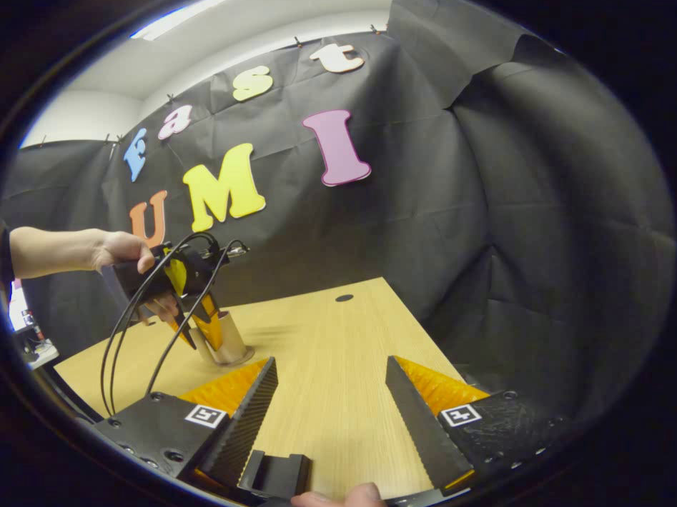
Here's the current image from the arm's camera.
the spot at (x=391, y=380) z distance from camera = 5 in.
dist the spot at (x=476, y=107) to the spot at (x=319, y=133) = 21 in.
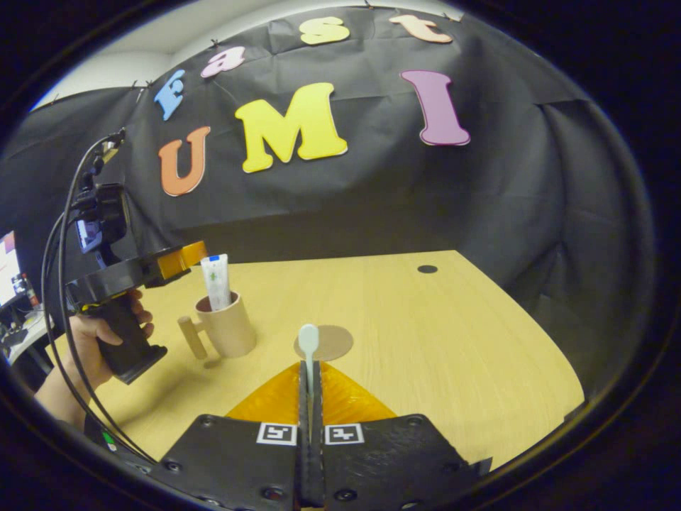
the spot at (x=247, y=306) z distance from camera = 19 in.
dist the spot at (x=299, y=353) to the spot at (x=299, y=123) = 29 in.
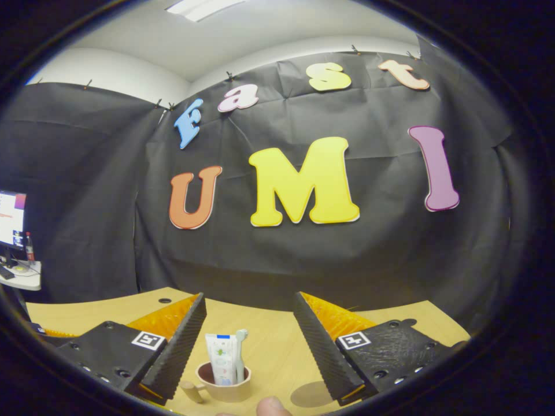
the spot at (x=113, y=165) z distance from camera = 31 in.
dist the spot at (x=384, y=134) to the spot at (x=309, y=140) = 11 in.
